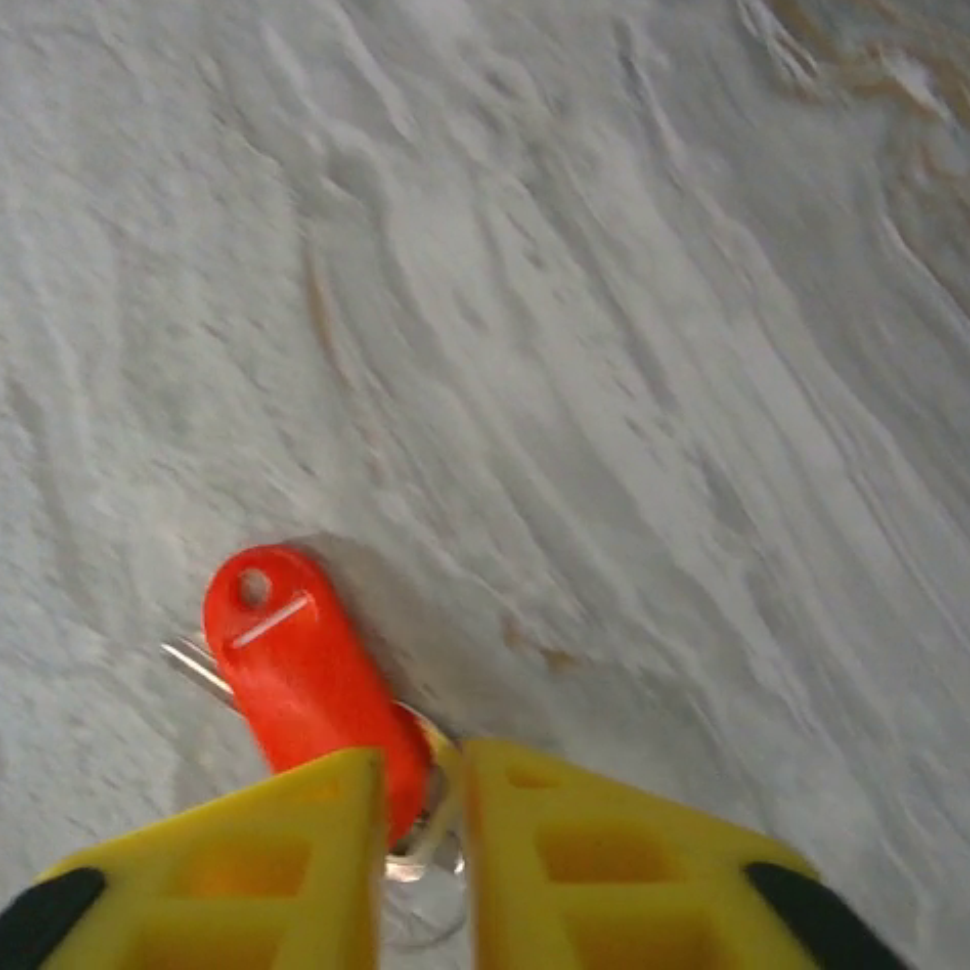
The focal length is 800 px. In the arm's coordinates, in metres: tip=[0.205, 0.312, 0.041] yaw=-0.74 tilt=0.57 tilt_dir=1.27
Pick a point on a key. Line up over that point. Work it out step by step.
Key: pixel (295, 674)
Where the gripper would land: (469, 730)
Gap right in the picture ≈ -0.024 m
Gap up in the picture ≈ 0.009 m
Picture right, in the arm's axes = (cos(yaw), sin(yaw)) = (cos(-0.74), sin(-0.74)) = (0.738, -0.674)
Picture up, in the arm's axes = (-sin(yaw), cos(yaw)) = (0.674, 0.738)
Move = gap right × picture right + gap up × picture up = -0.024 × (0.738, -0.674) + 0.009 × (0.674, 0.738) = (-0.012, 0.023) m
New position = tip + move = (0.205, 0.312) + (-0.012, 0.023) = (0.193, 0.335) m
Distance to move = √((-0.012)² + 0.023²) = 0.026 m
Already lined up (within 0.02 m)? 0.026 ≥ 0.02, so no
